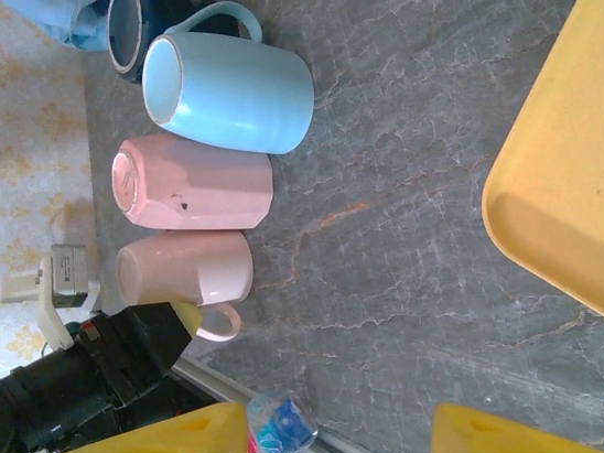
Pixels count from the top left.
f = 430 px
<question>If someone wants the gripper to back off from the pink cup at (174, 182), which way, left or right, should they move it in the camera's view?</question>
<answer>right</answer>
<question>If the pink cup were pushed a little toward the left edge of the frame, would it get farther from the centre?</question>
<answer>yes</answer>
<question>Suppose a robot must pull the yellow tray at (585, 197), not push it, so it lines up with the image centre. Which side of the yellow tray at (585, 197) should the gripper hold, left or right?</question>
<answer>left</answer>
